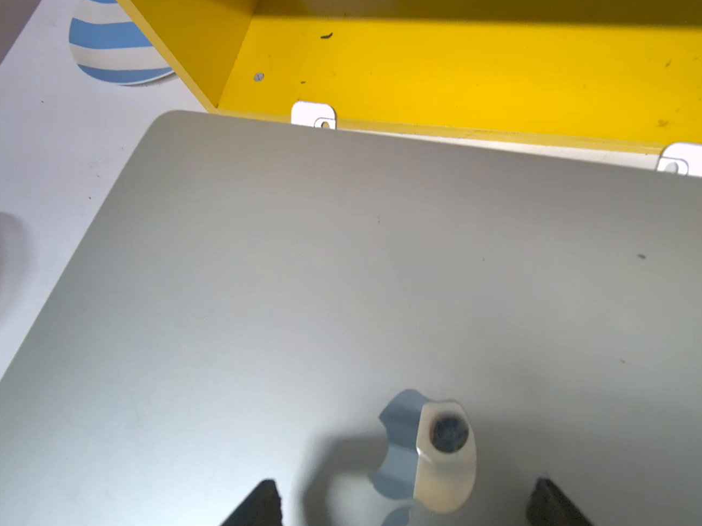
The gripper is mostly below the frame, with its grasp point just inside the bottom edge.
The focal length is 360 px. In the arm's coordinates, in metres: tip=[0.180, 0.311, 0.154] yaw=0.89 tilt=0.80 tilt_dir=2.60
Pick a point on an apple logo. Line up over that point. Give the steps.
Apple logo: pixel (398, 453)
Spot straight below the gripper: (411, 492)
Offset right in the image ~ -0.004 m
Offset up in the image ~ 0.010 m
Image right, in the arm's axes = (cos(yaw), sin(yaw)) = (cos(0.89), sin(0.89)) = (0.629, 0.777)
Image up, in the arm's axes = (-sin(yaw), cos(yaw)) = (-0.777, 0.629)
Move = offset right * image right + offset up * image up = -0.004 * (0.629, 0.777) + 0.010 * (-0.777, 0.629) = (-0.010, 0.003) m
Target = tip + move = (0.180, 0.311) + (-0.010, 0.003) = (0.170, 0.314) m
Length of the move = sqrt((-0.010)**2 + 0.003**2) = 0.010 m
Lined up to begin with (within 0.02 m)? 0.010 < 0.02, so yes
